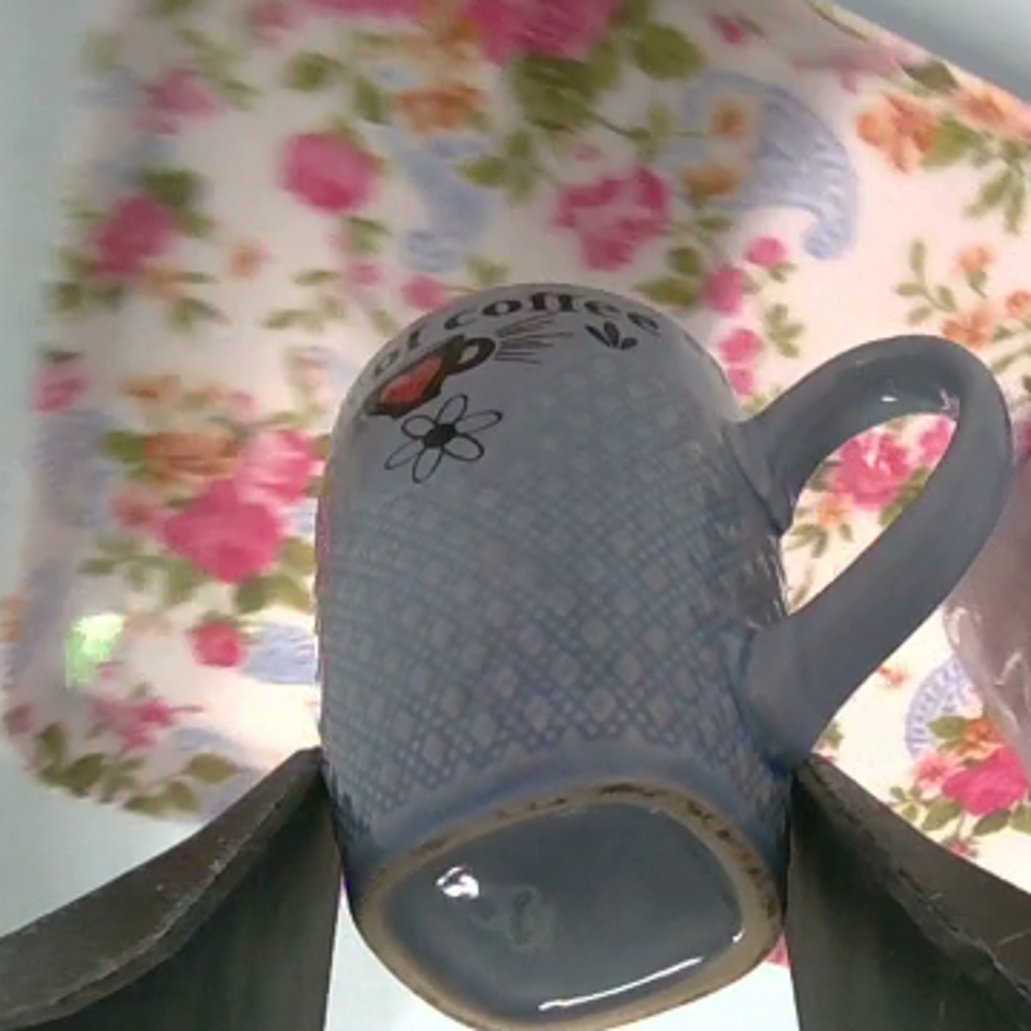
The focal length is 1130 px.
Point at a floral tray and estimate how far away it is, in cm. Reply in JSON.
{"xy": [333, 138], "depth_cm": 18.9}
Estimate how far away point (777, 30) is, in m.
0.179
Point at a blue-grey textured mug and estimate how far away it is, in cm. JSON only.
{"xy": [579, 697], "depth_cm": 11.3}
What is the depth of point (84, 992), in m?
0.072
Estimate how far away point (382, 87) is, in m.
0.184
